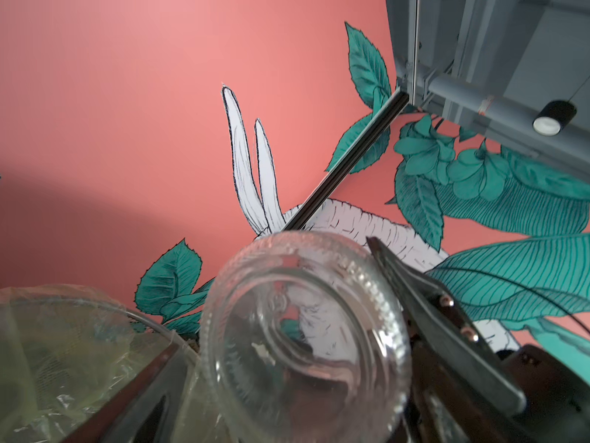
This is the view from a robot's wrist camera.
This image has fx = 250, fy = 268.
Input: From where the camera stands, is the spot at pixel (260, 161) or the spot at pixel (395, 216) closer?
Output: spot at pixel (260, 161)
Input: From where the camera stands, is the spot at pixel (316, 59) or the spot at pixel (193, 417) closer?
Output: spot at pixel (193, 417)
Input: From where the camera stands, is the spot at pixel (494, 150) or the spot at pixel (310, 92) closer?
Output: spot at pixel (310, 92)
Input: What distance separates the spot at pixel (359, 87) from the camera (centimetres)? Digits only.
Output: 65.2
